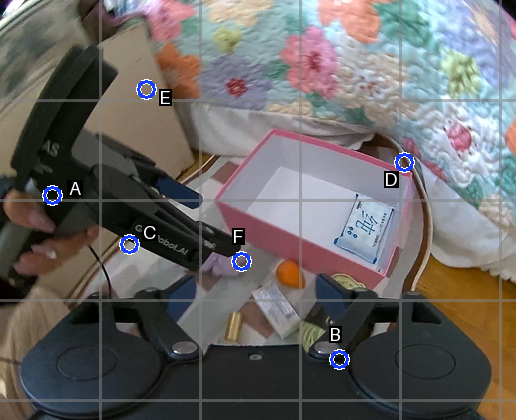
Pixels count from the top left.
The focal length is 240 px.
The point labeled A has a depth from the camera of 10.0 cm.
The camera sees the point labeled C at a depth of 48.1 cm.
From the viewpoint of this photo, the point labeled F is 42.2 cm away.
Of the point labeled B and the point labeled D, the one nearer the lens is the point labeled B.
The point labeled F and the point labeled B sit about 37.2 cm from each other.
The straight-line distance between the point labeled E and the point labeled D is 50.8 cm.
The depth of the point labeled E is 39.0 cm.
